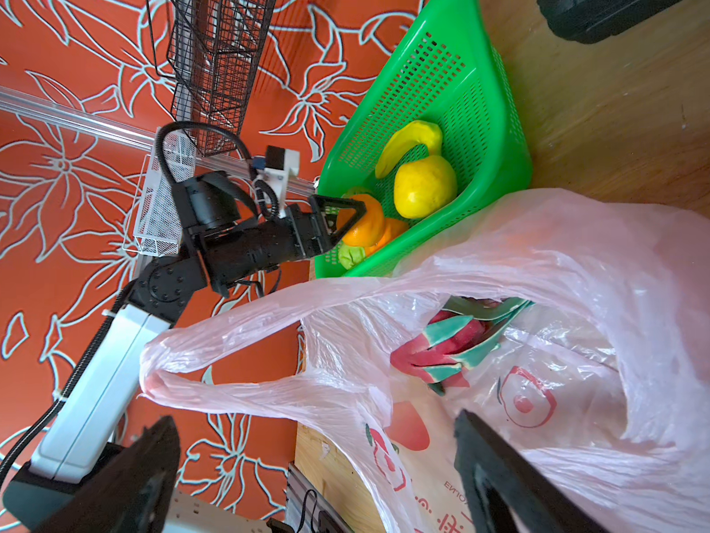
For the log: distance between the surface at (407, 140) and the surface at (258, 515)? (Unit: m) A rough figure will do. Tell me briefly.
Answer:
Roughly 0.83 meters.
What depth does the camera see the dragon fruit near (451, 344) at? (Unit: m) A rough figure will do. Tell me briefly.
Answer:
Approximately 0.31 meters.
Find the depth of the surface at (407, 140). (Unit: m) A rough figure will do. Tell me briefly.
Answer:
Estimated at 0.47 meters.
